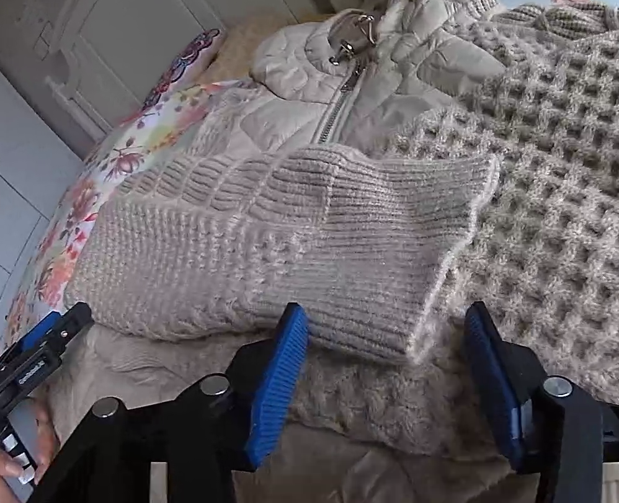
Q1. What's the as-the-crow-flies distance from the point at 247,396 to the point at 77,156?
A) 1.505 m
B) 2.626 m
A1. B) 2.626 m

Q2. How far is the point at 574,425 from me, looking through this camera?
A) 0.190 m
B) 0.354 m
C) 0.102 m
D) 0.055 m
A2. D) 0.055 m

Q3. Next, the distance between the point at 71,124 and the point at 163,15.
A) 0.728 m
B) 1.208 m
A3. B) 1.208 m

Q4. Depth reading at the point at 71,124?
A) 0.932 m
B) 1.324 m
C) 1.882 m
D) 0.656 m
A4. C) 1.882 m

